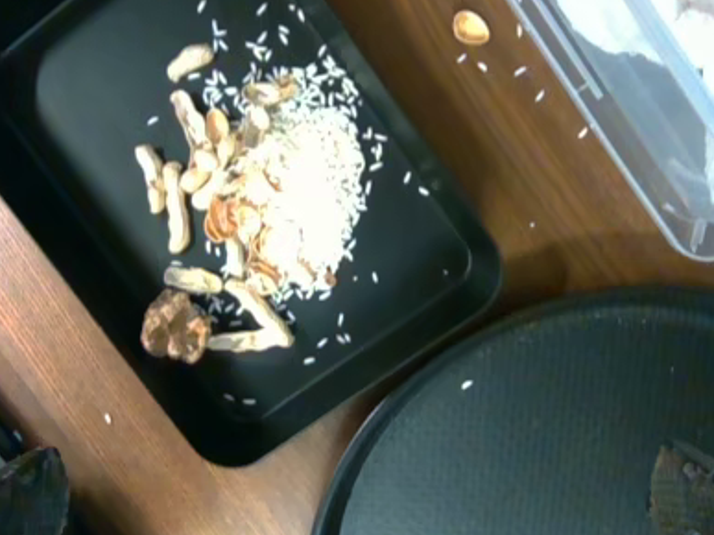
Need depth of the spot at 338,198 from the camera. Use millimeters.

328

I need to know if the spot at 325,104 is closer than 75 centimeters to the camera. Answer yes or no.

yes

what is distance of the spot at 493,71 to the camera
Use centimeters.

32.0

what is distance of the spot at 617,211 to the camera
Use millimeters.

325

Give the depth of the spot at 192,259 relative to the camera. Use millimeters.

337

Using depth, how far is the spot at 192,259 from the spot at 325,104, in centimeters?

11.3

